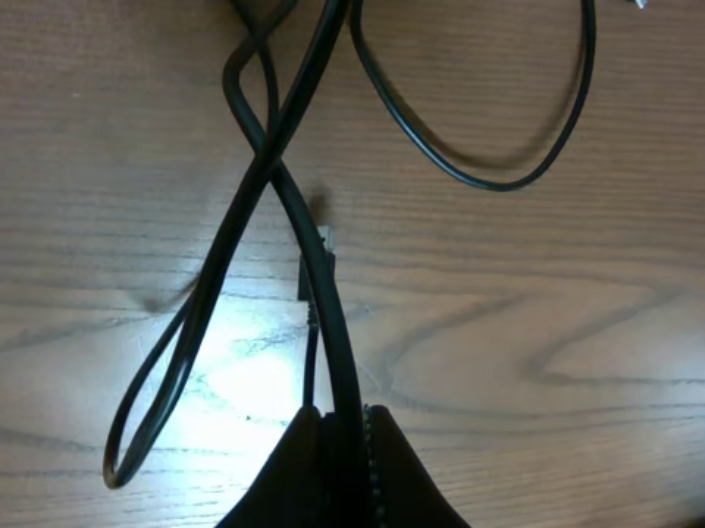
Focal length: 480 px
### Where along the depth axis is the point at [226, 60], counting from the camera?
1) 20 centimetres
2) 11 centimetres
1

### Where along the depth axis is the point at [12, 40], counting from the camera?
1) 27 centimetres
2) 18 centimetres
2

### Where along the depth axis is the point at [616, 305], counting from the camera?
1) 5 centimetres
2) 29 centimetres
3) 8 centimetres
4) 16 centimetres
2

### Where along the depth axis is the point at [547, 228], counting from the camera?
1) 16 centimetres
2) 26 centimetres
2

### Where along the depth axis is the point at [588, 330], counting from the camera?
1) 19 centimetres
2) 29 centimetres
2

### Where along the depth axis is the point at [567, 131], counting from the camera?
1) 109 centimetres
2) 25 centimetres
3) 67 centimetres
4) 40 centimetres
2

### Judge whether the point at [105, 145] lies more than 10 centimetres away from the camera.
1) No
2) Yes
2

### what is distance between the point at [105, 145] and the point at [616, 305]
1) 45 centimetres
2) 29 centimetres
2

